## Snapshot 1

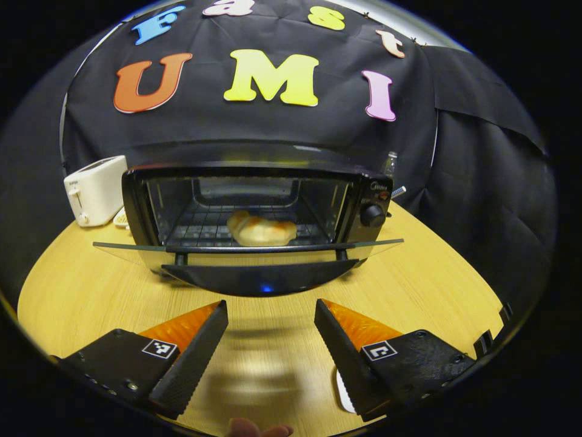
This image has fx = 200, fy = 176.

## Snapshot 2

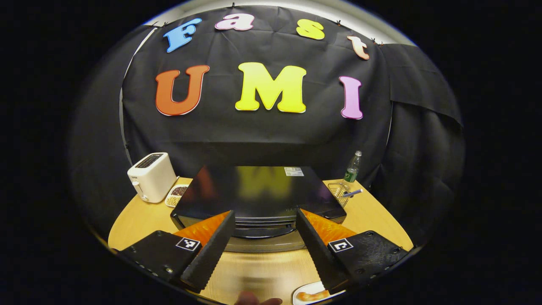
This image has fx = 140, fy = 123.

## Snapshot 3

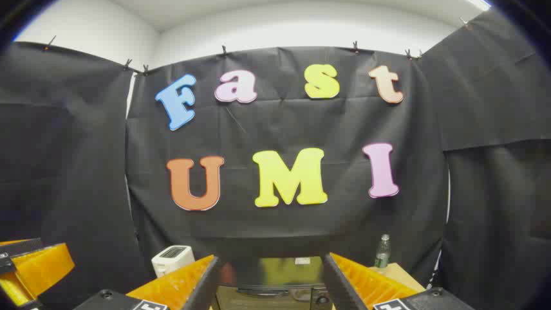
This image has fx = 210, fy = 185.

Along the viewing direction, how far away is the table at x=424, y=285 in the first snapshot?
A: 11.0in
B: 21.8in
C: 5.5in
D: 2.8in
A

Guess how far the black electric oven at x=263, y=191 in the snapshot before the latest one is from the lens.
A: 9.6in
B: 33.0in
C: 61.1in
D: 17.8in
A

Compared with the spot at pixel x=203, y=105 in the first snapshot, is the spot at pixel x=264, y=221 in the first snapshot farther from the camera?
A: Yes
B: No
B

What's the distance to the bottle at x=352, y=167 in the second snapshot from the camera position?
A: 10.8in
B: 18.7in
B

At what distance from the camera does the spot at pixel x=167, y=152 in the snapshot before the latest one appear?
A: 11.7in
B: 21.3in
B

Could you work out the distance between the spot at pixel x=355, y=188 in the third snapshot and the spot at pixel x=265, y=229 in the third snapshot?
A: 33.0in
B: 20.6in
B

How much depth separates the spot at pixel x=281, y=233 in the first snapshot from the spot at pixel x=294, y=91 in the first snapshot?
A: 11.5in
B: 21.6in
A

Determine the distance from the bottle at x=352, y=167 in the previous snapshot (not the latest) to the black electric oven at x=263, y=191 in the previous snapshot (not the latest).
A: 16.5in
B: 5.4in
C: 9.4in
A

